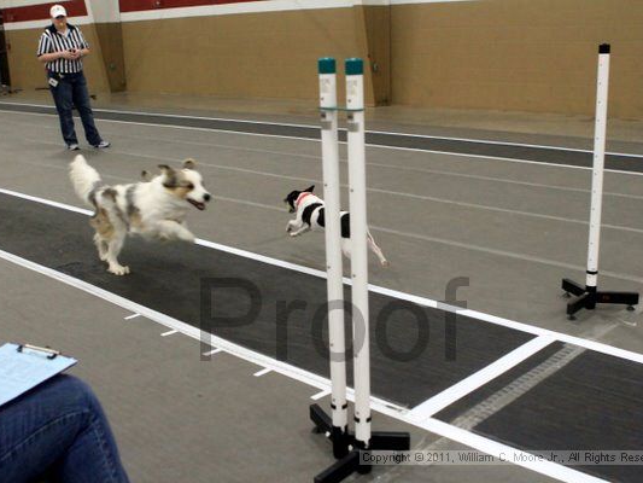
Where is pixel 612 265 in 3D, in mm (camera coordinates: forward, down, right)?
(5368, 172, 2125)

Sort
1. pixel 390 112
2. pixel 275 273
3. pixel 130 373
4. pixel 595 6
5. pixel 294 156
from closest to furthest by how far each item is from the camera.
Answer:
1. pixel 130 373
2. pixel 275 273
3. pixel 294 156
4. pixel 595 6
5. pixel 390 112

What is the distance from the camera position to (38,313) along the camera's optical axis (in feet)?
15.7

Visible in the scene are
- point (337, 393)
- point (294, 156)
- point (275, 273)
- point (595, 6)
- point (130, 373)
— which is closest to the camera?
point (337, 393)

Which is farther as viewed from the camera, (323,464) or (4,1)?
(4,1)

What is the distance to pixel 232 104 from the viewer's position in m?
16.7

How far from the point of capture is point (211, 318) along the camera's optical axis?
464 cm

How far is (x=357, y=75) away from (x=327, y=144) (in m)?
0.29

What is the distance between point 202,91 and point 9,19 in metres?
9.30

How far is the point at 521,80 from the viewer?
43.7ft

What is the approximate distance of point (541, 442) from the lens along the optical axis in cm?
310

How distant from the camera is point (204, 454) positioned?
3087mm

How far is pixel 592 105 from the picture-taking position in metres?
12.4

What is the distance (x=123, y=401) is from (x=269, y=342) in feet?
3.15

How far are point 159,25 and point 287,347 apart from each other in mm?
17114

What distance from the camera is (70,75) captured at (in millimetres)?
11017

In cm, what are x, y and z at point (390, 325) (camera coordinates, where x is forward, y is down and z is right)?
(441, 50, 41)

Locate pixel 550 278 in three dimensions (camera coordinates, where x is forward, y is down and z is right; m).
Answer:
(5.16, 0.26, 1.61)

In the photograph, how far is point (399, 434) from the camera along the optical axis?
9.97ft

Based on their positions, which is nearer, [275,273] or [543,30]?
[275,273]

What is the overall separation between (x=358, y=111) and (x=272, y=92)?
49.0 ft

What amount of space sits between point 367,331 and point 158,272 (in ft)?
9.97

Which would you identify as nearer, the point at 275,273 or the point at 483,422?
the point at 483,422
